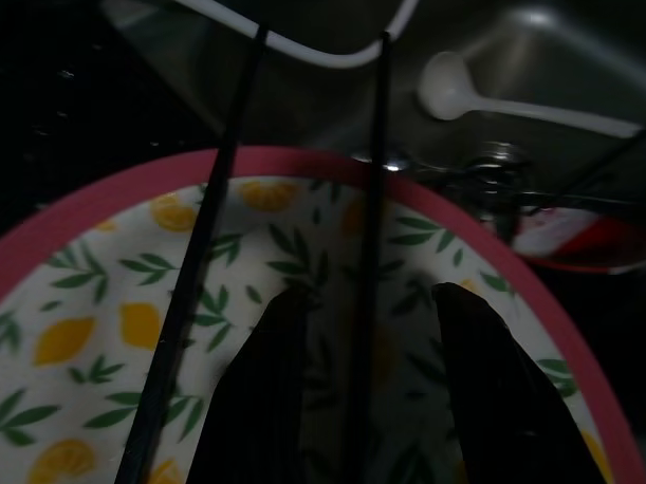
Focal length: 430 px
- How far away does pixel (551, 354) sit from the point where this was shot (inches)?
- 4.8 in
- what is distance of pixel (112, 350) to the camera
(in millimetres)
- 135 mm
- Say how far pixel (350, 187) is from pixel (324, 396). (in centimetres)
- 7.1 cm
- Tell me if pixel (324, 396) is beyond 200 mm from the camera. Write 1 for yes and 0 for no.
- 0
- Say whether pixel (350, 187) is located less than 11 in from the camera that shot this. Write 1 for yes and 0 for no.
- 1
